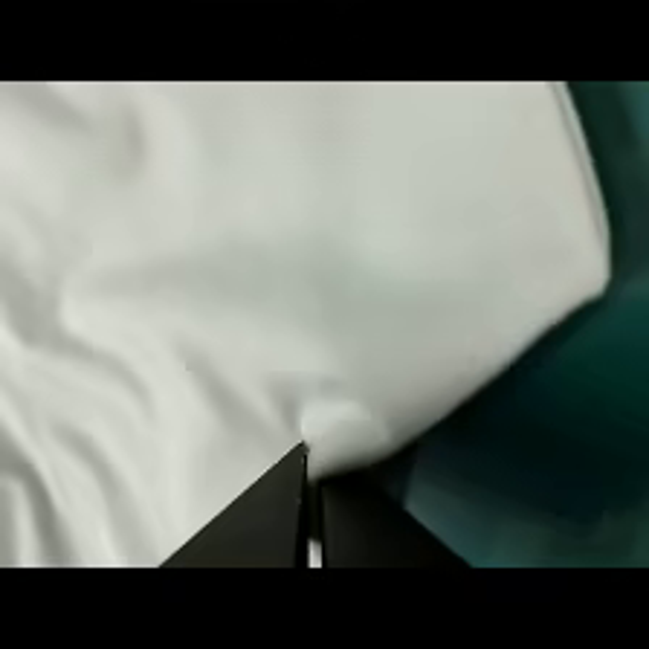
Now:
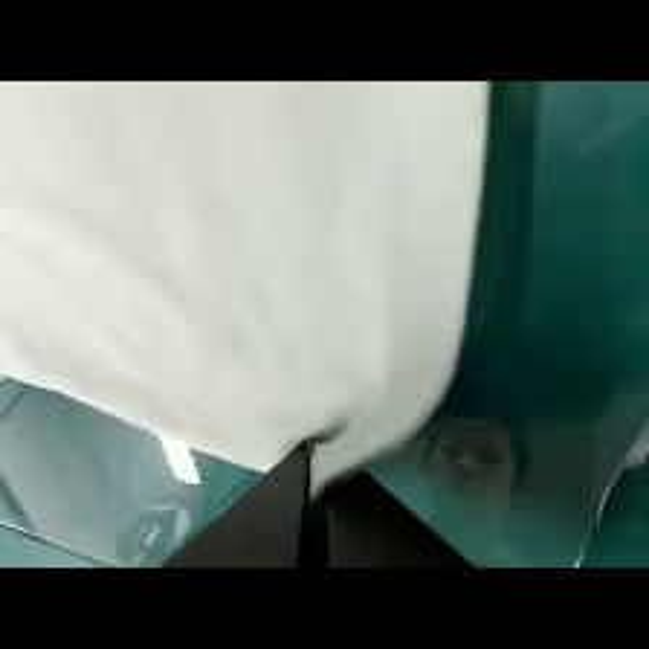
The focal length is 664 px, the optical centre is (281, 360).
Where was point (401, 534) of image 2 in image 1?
on the gripper
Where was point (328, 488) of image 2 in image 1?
on the gripper
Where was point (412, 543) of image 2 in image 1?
on the gripper
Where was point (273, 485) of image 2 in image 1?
on the gripper
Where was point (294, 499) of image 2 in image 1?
on the gripper
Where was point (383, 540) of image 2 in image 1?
on the gripper
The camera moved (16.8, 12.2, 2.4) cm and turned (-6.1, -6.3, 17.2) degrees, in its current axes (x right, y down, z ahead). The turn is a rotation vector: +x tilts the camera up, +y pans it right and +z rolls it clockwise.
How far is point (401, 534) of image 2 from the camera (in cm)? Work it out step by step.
In image 1: it moves with the camera, so can't triangulate
Depth ≈ 11.5 cm
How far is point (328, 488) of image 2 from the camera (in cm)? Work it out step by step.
In image 1: it moves with the camera, so can't triangulate
Depth ≈ 13.8 cm
